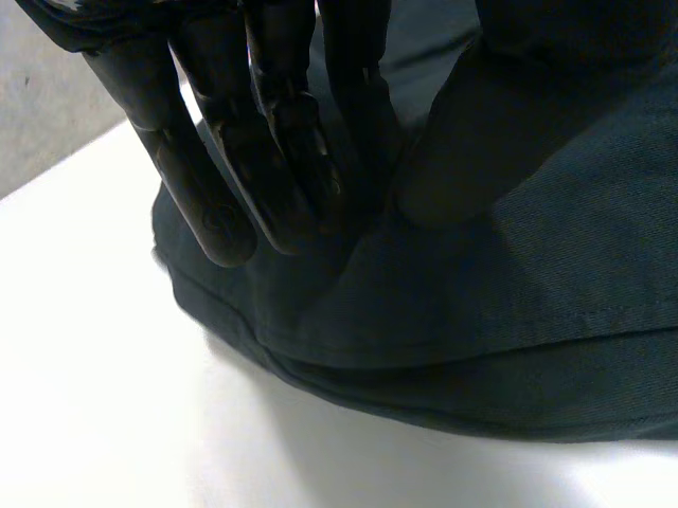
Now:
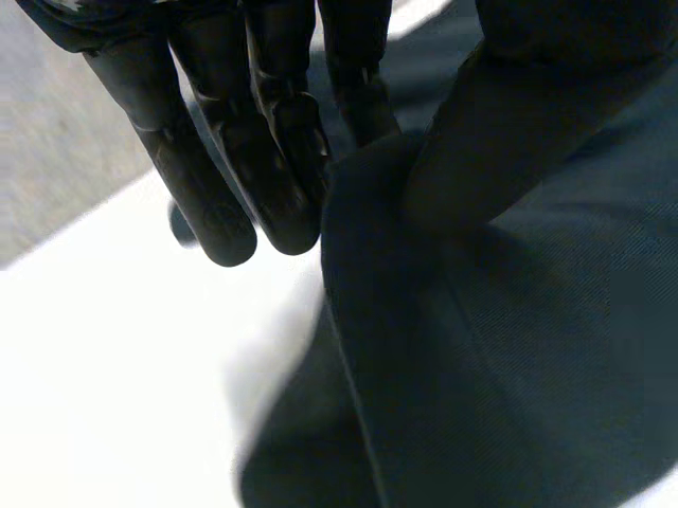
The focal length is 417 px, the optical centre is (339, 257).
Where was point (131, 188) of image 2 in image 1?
[95, 143]
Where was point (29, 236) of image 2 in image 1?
[2, 183]
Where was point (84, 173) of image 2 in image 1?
[50, 126]
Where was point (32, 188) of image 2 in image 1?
[2, 139]
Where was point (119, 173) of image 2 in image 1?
[84, 126]
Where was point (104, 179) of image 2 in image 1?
[70, 132]
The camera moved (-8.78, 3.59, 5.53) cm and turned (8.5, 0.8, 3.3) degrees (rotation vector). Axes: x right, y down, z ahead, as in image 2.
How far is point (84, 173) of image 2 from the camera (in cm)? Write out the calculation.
In image 1: (50, 126)
Lens distortion: small
Corrected for the turn = (50, 126) rotated by (-8.5, -0.8, -3.3) degrees = (45, 207)
Disparity in x = 45 − 84 = -39 px
Pixels from centre = 45 − 339 = -294 px
Depth = (focal length × move right − pixels from centre × move ahead) / disparity = (417 × (-8.78) − (-294) × 5.53) / (-39) = (-3661.26 − (-1625.82)) / (-39) = -2035.44 / (-39) = 52.2 cm
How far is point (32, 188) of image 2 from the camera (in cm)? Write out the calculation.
In image 1: (2, 139)
Lens distortion: small
Corrected for the turn = (2, 139) rotated by (-8.5, -0.8, -3.3) degrees = (-3, 222)
Disparity in x = -3 − 32 = -35 px
Pixels from centre = -3 − 339 = -342 px
Depth = (focal length × move right − pixels from centre × move ahead) / disparity = (417 × (-8.78) − (-342) × 5.53) / (-35) = (-3661.26 − (-1891.26)) / (-35) = -1770 / (-35) = 50.6 cm
